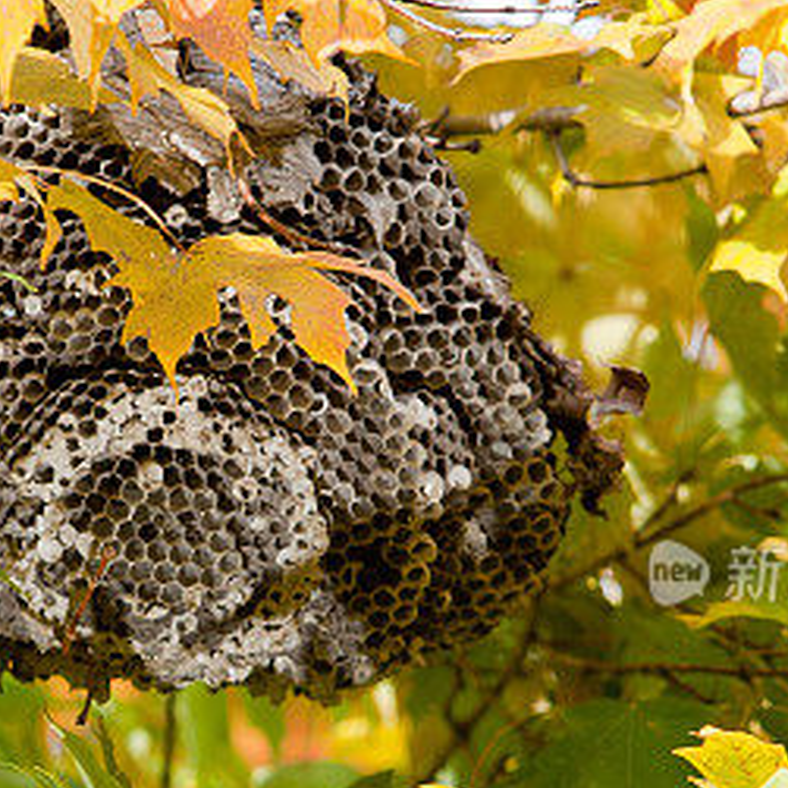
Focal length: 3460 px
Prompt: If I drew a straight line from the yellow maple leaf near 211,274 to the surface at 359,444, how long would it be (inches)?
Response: 3.3 inches

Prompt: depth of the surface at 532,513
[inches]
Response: 41.1 inches

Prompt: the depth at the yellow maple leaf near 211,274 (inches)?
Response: 36.8 inches

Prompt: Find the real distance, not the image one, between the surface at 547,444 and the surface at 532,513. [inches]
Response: 1.3 inches

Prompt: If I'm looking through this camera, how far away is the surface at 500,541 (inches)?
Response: 41.4 inches

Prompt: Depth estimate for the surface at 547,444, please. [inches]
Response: 40.1 inches

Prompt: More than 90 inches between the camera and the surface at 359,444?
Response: no

